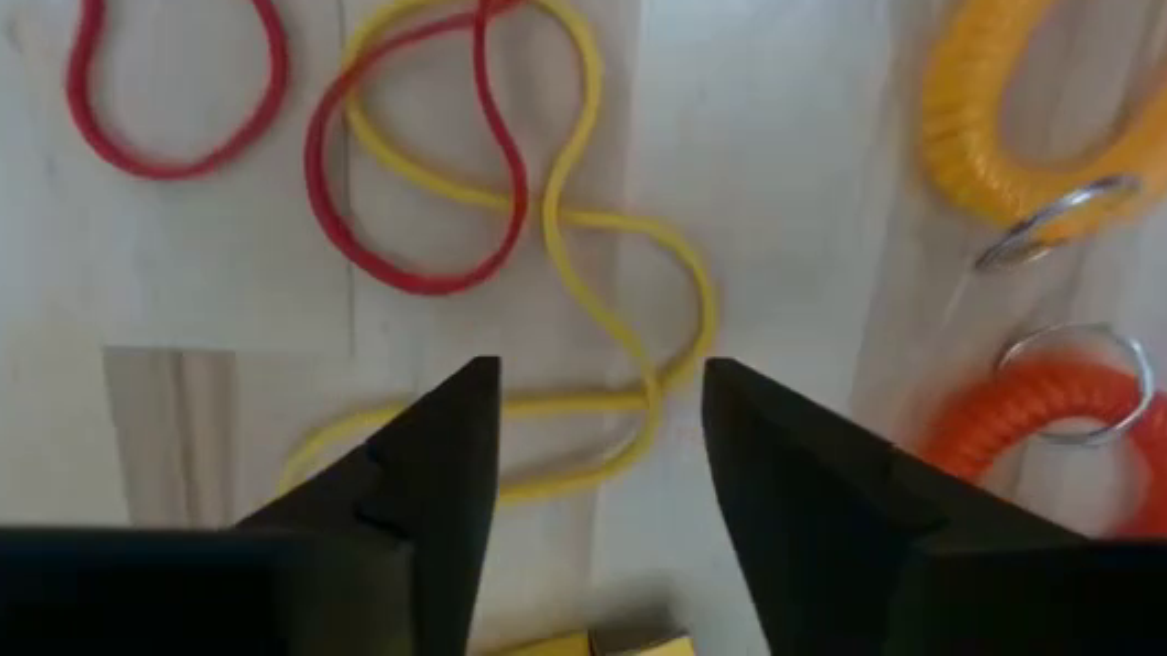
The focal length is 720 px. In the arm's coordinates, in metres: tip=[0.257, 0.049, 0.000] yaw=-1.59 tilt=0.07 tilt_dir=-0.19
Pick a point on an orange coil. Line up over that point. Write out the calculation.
Orange coil: pixel (1046, 390)
Going straight down, the gripper lands at: (597, 352)
Error right in the image ≈ 0.077 m
Error up in the image ≈ -0.006 m
Image right, in the arm's axes = (cos(yaw), sin(yaw)) = (cos(-1.59), sin(-1.59)) = (-0.019, -1.000)
Image up, in the arm's axes = (-sin(yaw), cos(yaw)) = (1.000, -0.019)
Move = error right × image right + error up × image up = 0.077 × (-0.019, -1.000) + (-0.006) × (1.000, -0.019) = (-0.007, -0.077) m
Goal = tip + move = (0.257, 0.049) + (-0.007, -0.077) = (0.250, -0.028) m
Distance to move = √((-0.007)² + (-0.077)²) = 0.077 m
Lined up to begin with (within 0.02 m)? 0.077 ≥ 0.02, so no
